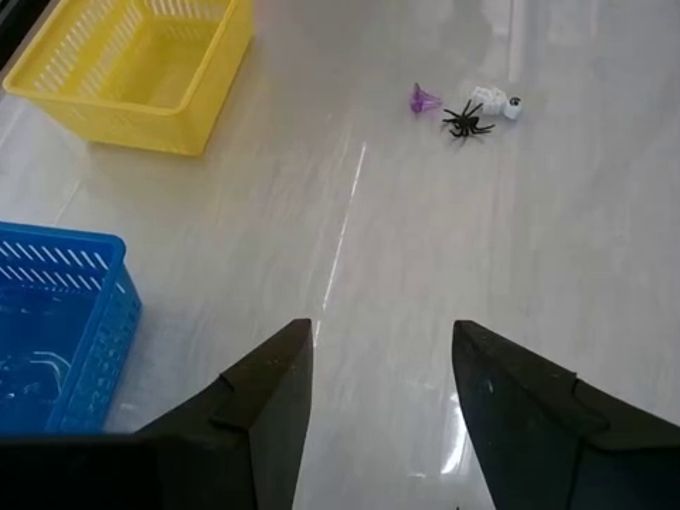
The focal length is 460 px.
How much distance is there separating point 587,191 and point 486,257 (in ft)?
0.268

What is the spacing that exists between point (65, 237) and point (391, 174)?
0.188 metres

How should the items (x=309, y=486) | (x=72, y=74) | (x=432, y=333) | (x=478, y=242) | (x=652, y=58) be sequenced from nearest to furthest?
(x=309, y=486) → (x=432, y=333) → (x=478, y=242) → (x=72, y=74) → (x=652, y=58)

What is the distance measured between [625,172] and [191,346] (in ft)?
0.941

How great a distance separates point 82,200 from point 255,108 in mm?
131

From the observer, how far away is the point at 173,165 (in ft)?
1.011

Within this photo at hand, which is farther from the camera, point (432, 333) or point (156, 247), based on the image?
point (156, 247)

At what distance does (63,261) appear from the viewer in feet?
0.786

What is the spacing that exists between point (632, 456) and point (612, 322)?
0.233 metres

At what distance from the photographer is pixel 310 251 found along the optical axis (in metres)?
0.276

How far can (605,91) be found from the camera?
1.052 feet

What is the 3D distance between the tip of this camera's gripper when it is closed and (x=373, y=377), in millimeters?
141

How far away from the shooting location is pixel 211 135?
0.318 metres

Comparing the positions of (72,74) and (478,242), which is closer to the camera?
(478,242)

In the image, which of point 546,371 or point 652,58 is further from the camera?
point 652,58

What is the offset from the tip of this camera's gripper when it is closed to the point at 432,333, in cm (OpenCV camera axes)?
(4.0, 2.3, 14.2)

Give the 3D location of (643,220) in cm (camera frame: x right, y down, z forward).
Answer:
(18.5, -2.1, 27.6)

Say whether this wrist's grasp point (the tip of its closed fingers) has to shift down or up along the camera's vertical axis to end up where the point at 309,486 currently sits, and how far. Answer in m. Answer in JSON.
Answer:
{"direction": "down", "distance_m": 0.093}

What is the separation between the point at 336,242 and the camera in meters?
0.278

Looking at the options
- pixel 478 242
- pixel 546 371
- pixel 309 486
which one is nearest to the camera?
pixel 546 371

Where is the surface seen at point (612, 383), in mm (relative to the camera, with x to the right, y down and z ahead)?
(142, 67, 236)

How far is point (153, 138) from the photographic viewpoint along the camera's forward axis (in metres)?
0.289

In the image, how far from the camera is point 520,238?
10.77 inches

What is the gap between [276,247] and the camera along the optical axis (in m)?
0.278

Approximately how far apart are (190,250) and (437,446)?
0.179 metres

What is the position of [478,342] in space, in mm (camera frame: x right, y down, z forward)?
(27, 17, 91)

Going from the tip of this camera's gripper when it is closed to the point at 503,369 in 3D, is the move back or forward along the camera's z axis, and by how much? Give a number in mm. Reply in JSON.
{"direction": "back", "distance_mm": 31}
